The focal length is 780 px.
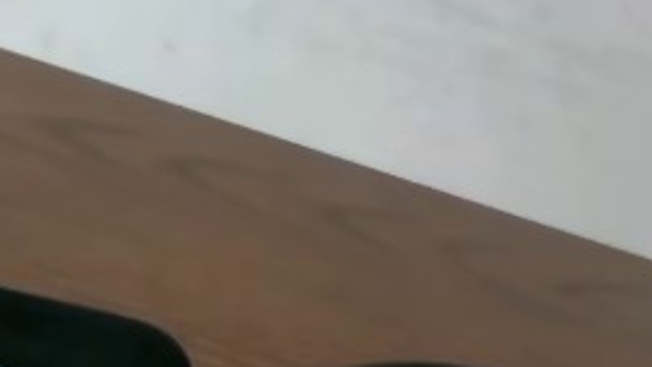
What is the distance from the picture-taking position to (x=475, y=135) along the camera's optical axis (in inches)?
25.93

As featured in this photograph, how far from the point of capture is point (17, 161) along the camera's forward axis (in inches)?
17.12

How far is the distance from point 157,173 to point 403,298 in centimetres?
17.4

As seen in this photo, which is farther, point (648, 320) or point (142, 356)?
point (648, 320)

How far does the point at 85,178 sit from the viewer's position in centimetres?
45.1

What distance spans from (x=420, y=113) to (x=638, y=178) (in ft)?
0.667

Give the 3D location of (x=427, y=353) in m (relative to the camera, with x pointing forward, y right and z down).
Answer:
(0.454, 0.056, 0.097)

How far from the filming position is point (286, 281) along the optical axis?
0.452m

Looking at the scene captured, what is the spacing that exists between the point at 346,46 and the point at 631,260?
319mm

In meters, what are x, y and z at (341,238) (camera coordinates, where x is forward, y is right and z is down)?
(0.526, 0.008, 0.037)

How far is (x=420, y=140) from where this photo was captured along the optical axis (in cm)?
65.2

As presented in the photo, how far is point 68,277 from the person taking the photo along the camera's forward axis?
371 mm

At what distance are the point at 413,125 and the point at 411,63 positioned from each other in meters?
0.053

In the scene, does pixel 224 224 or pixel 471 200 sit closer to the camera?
pixel 224 224

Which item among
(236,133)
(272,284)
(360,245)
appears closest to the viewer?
(272,284)

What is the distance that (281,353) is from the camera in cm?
39.3

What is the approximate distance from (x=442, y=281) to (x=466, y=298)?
1.8 centimetres

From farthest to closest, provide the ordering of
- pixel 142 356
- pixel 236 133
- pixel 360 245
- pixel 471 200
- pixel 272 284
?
pixel 471 200 > pixel 236 133 > pixel 360 245 > pixel 272 284 > pixel 142 356

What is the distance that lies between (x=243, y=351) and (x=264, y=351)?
0.49 inches

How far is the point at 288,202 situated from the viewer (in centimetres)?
53.8

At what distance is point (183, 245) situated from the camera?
1.433 feet

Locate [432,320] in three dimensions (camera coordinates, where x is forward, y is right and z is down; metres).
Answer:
(0.487, 0.062, 0.083)

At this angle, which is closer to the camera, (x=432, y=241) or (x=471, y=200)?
(x=432, y=241)
